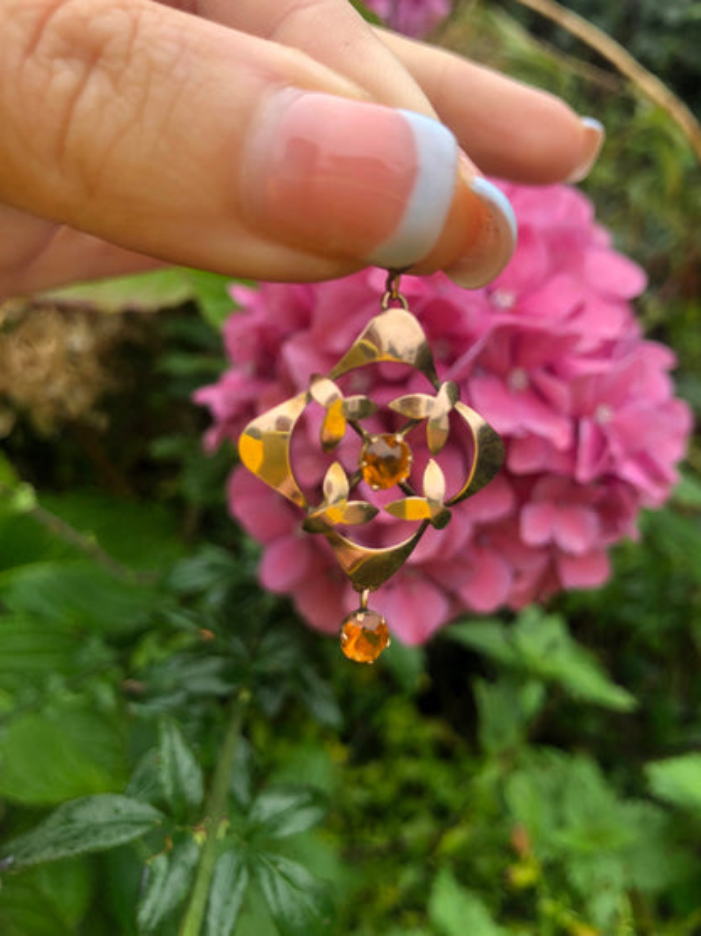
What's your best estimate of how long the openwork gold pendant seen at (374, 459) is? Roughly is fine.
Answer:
4 centimetres
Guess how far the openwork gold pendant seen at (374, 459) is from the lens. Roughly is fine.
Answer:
12 centimetres
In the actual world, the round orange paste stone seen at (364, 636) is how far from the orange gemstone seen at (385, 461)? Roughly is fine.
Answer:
2 centimetres
